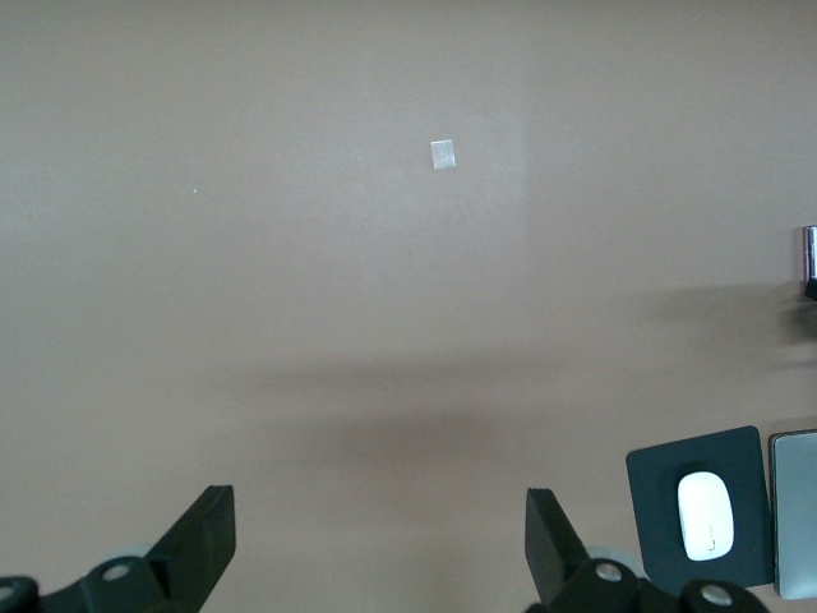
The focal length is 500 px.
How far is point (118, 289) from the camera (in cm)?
56.1
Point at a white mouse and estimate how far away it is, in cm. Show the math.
Position in the image: (704, 515)
Edge pixels: (700, 471), (712, 560)
Apparent size = √((712 - 700)² + (560 - 471)²) = 90 px
Actual size ≈ 10.8 cm
Distance = focal length × actual size / apparent size = 500 × 10.8 / 90 = 60.0 cm
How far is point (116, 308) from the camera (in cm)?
56.4
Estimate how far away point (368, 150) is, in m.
0.55
